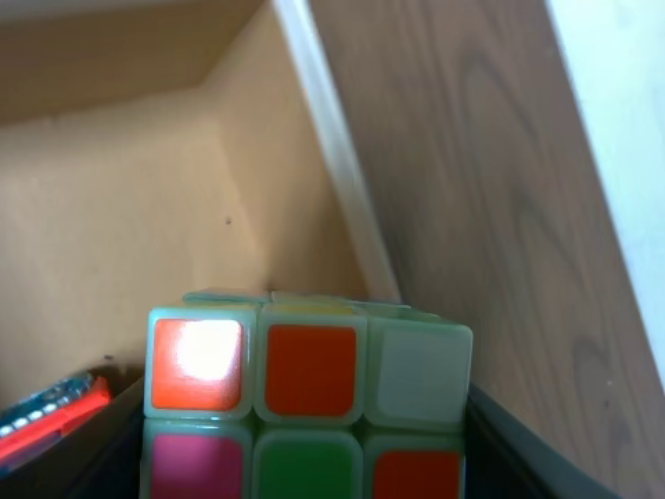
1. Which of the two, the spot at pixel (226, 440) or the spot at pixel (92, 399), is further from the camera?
The spot at pixel (92, 399).
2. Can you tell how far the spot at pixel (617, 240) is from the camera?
0.392 m.
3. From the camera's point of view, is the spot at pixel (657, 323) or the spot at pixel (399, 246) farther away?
The spot at pixel (657, 323).
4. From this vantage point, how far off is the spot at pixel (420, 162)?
0.284 m.
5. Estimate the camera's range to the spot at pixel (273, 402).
0.073 m.
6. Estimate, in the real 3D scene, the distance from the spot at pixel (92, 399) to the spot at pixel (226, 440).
0.127 m.
